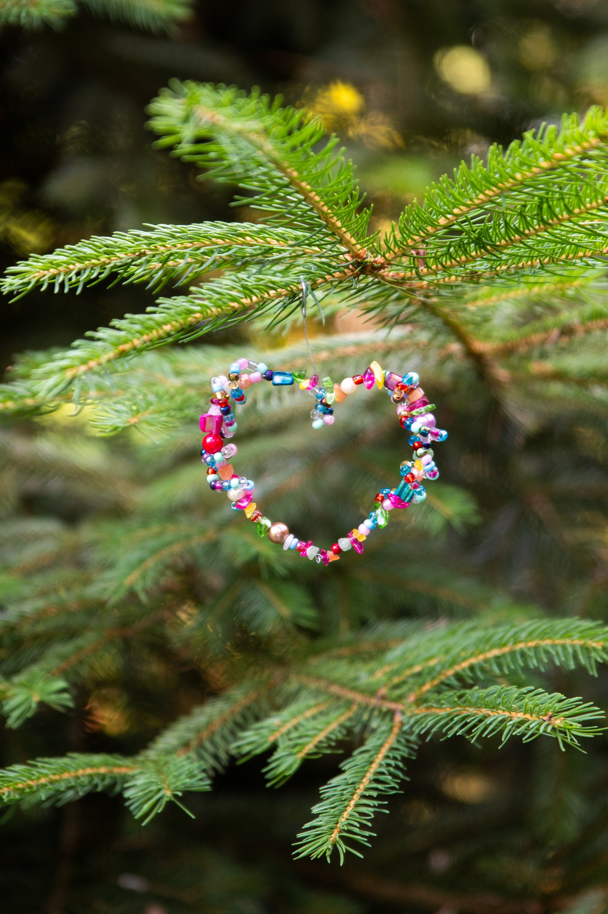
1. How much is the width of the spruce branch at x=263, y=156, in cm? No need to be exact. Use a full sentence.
The width across the spruce branch at x=263, y=156 works out to 3 cm.
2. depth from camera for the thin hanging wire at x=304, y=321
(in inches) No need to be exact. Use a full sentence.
The camera is separated from the thin hanging wire at x=304, y=321 by 11 in.
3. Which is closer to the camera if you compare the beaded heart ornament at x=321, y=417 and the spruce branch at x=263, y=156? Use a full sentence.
The beaded heart ornament at x=321, y=417 and the spruce branch at x=263, y=156 differ in depth, and the closer of them is the spruce branch.
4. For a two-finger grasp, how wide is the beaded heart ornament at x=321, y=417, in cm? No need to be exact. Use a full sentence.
For the beaded heart ornament at x=321, y=417, the width is 7 cm.
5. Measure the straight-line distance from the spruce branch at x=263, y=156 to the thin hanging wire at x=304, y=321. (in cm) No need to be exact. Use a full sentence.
Between the spruce branch at x=263, y=156 and the thin hanging wire at x=304, y=321, the distance is 7 cm.
